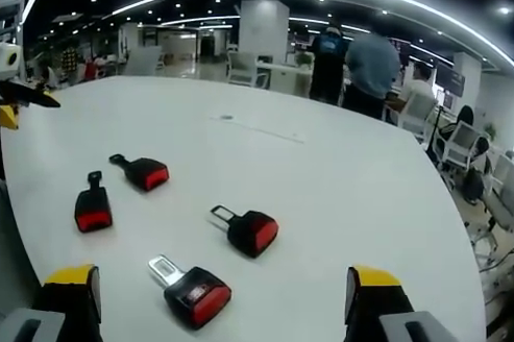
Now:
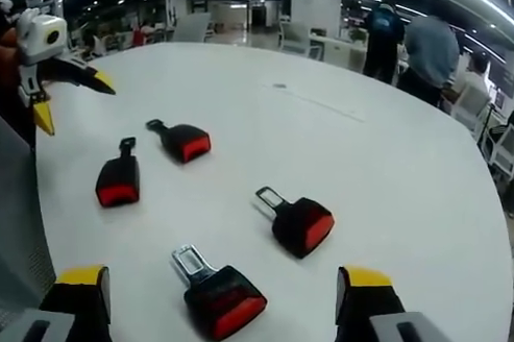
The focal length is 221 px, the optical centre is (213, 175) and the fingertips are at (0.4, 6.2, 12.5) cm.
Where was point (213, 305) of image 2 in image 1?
[189, 298]
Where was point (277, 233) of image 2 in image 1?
[232, 240]
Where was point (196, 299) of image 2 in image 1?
[174, 295]
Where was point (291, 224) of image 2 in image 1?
[242, 232]
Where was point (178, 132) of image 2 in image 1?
[140, 165]
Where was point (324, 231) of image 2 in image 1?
[271, 235]
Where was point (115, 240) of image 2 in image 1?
[96, 258]
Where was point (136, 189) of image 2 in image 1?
[109, 215]
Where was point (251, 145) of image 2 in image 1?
[203, 172]
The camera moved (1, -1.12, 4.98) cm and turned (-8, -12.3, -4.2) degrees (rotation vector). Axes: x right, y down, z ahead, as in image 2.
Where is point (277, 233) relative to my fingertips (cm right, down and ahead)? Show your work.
In image 1: (232, 240)
Lens distortion: small
Corrected for the turn = (232, 240) rotated by (8, 12.3, 4.2) degrees = (276, 212)
Shift in y = 212 - 233 = -21 px
Pixels from centre = 212 - 175 = 37 px
Depth = (focal length * move down - pixels from centre * move ahead) / shift = (221 * (-1.12) - 37 * 4.98) / (-21) = (-247.52 - 184.26) / (-21) = -431.78 / (-21) = 20.6 cm
Right of the camera ~ 6.3 cm
Down from the camera ~ 5.7 cm
From the fingertips = (right, down, depth) - fingertips = (6.3, 5.7, 20.6) - (0.4, 6.2, 12.5) = (5.9, -0.5, 8.1) cm
Between the fingers? no
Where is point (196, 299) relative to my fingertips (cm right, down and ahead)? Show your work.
In image 1: (174, 295)
Lens distortion: significant, but it mostly cancels in the depth
Corrected for the turn = (174, 295) rotated by (8, 12.3, 4.2) degrees = (216, 255)
Shift in y = 255 - 299 = -44 px
Pixels from centre = 255 - 175 = 80 px
Depth = (focal length * move down - pixels from centre * move ahead) / shift = (221 * (-1.12) - 80 * 4.98) / (-44) = (-247.52 - 398.4) / (-44) = -645.92 / (-44) = 14.7 cm
Right of the camera ~ -1.3 cm
Down from the camera ~ 9.4 cm
From the fingertips = (right, down, depth) - fingertips = (-1.3, 9.4, 14.7) - (0.4, 6.2, 12.5) = (-1.7, 3.2, 2.2) cm
Between the fingers? no
